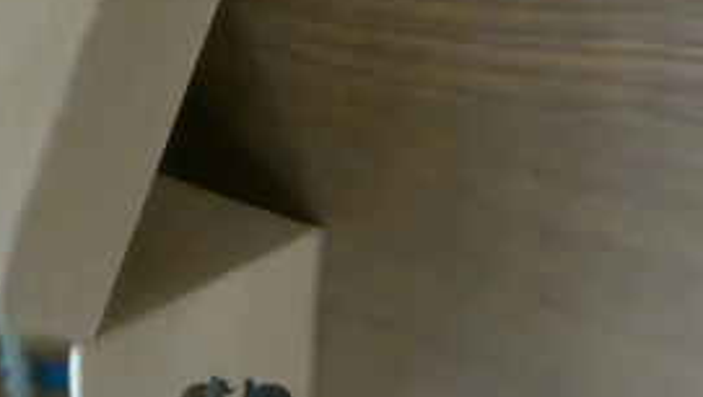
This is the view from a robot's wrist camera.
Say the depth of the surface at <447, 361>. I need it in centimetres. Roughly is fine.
Maybe 27 centimetres.

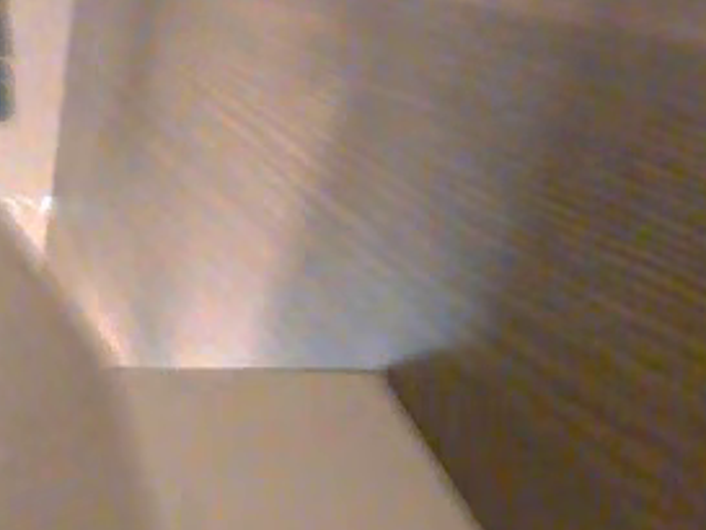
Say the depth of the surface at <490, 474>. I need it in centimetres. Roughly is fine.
Maybe 26 centimetres.

